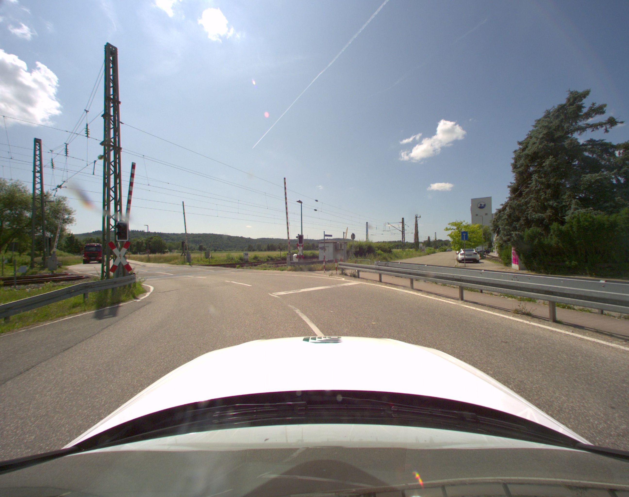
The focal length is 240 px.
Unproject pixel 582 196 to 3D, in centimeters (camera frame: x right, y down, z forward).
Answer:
(1408, -267, 1258)

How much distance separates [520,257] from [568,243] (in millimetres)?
2727

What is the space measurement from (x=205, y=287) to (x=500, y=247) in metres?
24.9

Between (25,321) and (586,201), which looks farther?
(586,201)

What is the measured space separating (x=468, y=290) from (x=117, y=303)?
11.4m

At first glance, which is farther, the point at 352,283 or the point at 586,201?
the point at 586,201

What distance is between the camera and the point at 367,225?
76712 millimetres

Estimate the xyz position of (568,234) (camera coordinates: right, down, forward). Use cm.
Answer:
(1179, -58, 1110)

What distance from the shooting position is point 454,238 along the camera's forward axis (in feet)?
124

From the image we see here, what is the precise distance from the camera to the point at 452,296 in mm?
7092

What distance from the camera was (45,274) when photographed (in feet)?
60.6

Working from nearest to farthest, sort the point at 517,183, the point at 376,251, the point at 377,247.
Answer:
the point at 517,183 → the point at 376,251 → the point at 377,247

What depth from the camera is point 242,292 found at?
8.70 metres

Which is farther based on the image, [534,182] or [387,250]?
[387,250]

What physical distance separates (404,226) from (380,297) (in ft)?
172

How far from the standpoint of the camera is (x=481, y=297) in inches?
266

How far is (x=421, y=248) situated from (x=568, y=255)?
53.9 metres

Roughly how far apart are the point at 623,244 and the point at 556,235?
2.09m

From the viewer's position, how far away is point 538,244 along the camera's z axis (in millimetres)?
12183

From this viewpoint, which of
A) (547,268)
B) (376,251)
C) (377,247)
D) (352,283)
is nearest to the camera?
(352,283)

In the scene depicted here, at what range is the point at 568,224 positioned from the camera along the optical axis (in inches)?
432

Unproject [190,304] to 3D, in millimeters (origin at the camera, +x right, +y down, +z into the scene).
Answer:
(-3770, 1676, 6927)

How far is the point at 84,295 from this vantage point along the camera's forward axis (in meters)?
7.69
